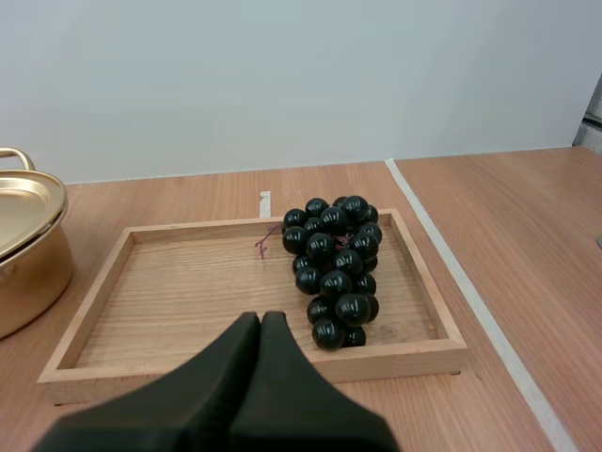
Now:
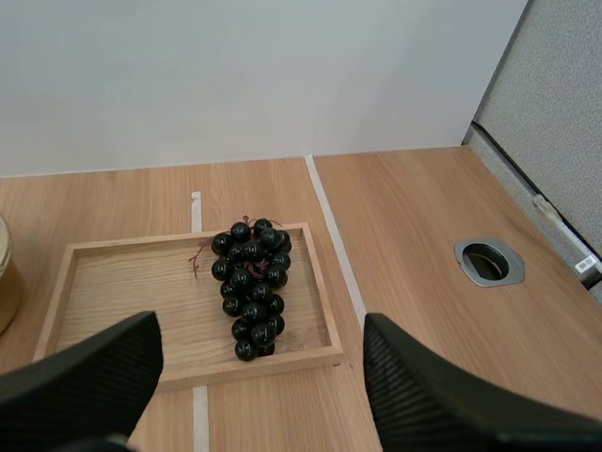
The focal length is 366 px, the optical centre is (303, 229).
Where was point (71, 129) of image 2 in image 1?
[145, 128]
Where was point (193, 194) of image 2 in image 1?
[262, 193]
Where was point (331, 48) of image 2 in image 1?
[415, 27]
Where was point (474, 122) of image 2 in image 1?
[587, 119]
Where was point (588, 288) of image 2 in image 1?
out of view
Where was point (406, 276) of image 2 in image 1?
[536, 271]
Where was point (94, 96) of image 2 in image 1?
[170, 90]
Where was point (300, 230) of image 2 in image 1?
[388, 216]
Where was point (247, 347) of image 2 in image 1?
[330, 330]
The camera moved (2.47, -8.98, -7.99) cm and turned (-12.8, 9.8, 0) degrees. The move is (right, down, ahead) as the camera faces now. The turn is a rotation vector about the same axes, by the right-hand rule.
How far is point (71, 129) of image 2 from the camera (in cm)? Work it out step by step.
In image 1: (145, 128)
Lens distortion: small
Corrected for the turn = (145, 128) rotated by (12.8, -9.8, 0) degrees = (42, 16)
Shift in y = 16 − 129 = -113 px
Pixels from centre = 16 − 229 = -213 px
Depth = (focal length × move down − pixels from centre × move ahead) ÷ shift = (366 × (-8.98) − (-213) × (-7.99)) ÷ (-113) = (-3286.68 − 1701.87) ÷ (-113) = -4988.55 ÷ (-113) = 44.1 cm
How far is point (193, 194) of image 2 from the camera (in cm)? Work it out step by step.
In image 1: (262, 193)
Lens distortion: small
Corrected for the turn = (262, 193) rotated by (12.8, -9.8, 0) degrees = (193, 104)
Shift in y = 104 − 194 = -90 px
Pixels from centre = 104 − 229 = -125 px
Depth = (focal length × move down − pixels from centre × move ahead) ÷ shift = (366 × (-8.98) − (-125) × (-7.99)) ÷ (-90) = (-3286.68 − 998.75) ÷ (-90) = -4285.43 ÷ (-90) = 47.6 cm
